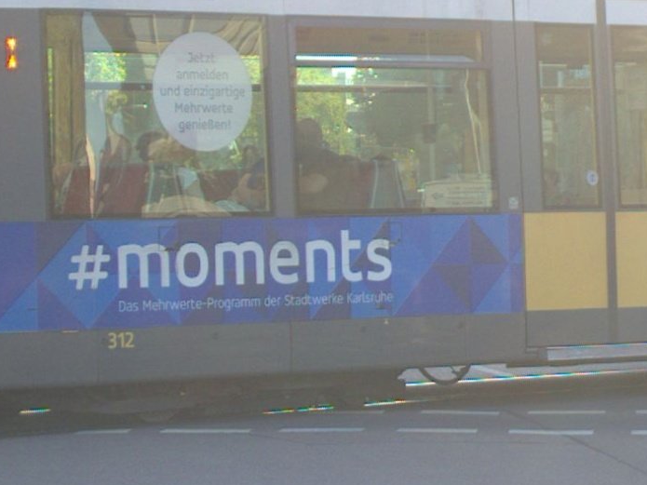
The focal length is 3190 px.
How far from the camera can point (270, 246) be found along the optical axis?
65.0 feet

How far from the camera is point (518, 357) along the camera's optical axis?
825 inches

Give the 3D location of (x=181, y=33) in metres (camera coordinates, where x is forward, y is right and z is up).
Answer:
(22.21, -0.98, 1.45)

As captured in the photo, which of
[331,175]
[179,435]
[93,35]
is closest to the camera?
[179,435]

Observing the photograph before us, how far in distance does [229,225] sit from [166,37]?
1.22 m

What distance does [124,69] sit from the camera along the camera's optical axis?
63.0 feet

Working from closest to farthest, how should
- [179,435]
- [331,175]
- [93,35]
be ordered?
[179,435] → [331,175] → [93,35]

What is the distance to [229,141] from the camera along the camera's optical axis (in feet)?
64.2

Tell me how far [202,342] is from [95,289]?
82 centimetres

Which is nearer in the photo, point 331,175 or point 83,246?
point 83,246

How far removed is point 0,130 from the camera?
1881 cm

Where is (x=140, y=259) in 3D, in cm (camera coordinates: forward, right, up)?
(1924, -110, -10)

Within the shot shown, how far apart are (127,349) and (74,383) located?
1.39 feet

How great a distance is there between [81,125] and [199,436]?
3776 millimetres

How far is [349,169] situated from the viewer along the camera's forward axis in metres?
20.2

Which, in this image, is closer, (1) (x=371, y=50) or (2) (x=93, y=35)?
(1) (x=371, y=50)

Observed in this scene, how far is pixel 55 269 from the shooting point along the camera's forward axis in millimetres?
18937

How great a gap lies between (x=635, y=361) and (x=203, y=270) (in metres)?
3.76

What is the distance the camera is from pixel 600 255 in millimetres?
21486

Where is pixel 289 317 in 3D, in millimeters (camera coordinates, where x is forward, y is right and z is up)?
(19868, -207, -468)

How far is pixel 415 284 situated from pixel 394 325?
0.31 meters

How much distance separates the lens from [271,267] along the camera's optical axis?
19785 mm
